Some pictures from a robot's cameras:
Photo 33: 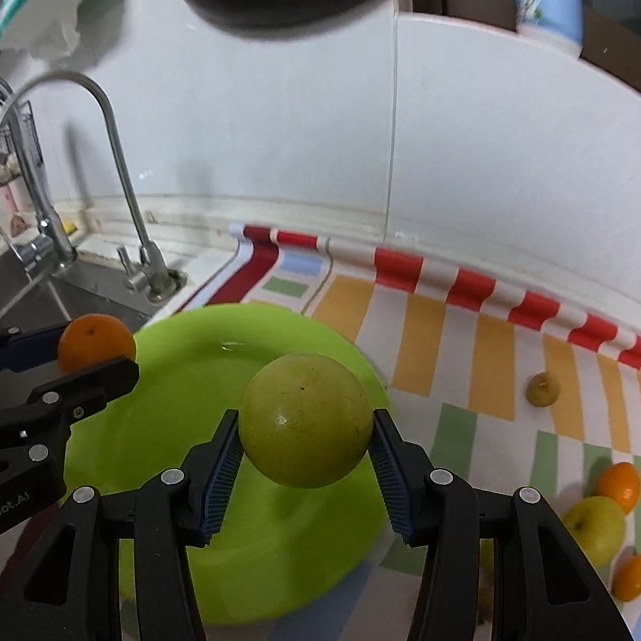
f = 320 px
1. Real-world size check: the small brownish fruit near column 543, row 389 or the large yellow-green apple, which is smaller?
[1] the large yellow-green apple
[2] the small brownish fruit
2
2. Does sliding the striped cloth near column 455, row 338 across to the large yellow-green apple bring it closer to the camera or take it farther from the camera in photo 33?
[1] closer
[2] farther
1
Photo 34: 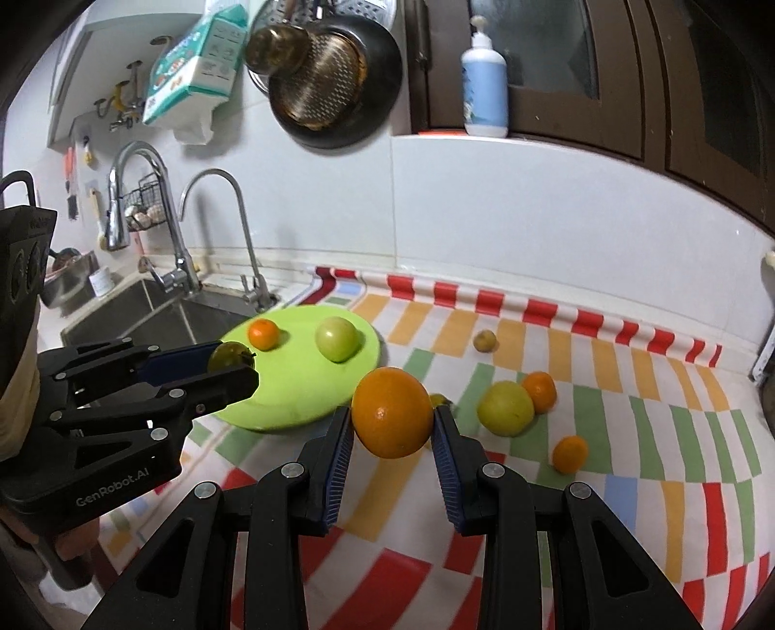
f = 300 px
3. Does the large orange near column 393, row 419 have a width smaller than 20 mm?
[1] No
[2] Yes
1
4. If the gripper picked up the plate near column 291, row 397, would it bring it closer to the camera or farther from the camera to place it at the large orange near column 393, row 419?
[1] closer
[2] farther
1
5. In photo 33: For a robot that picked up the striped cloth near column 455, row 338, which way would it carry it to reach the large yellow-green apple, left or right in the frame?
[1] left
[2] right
1
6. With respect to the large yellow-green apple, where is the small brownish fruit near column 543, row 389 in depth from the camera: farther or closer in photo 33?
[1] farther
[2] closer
1
